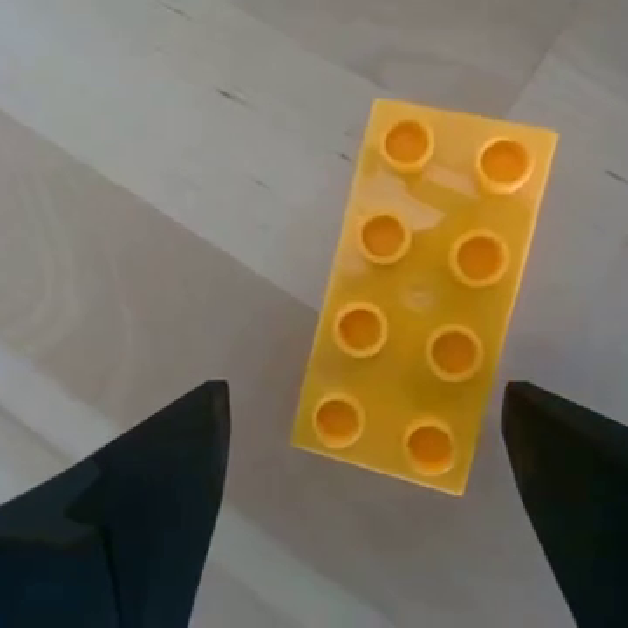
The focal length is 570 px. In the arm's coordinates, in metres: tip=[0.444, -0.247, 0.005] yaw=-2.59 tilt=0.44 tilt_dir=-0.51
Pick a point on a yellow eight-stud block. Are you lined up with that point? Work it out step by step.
Yellow eight-stud block: at (428, 299)
Spot straight below the gripper: (363, 408)
Gap right in the image ≈ 0.013 m
Gap up in the image ≈ 0.020 m
Image right, in the arm's axes = (cos(yaw), sin(yaw)) = (cos(-2.59), sin(-2.59)) = (-0.852, -0.524)
Image up, in the arm's axes = (-sin(yaw), cos(yaw)) = (0.524, -0.852)
Move = gap right · image right + gap up · image up = 0.013 · (-0.852, -0.524) + 0.020 · (0.524, -0.852) = (-0.001, -0.024) m
New position = tip + move = (0.444, -0.247) + (-0.001, -0.024) = (0.443, -0.271) m
Length of the move = √((-0.001)² + (-0.024)²) = 0.024 m
Lined up (within 0.02 m)? 0.024 ≥ 0.02, so no
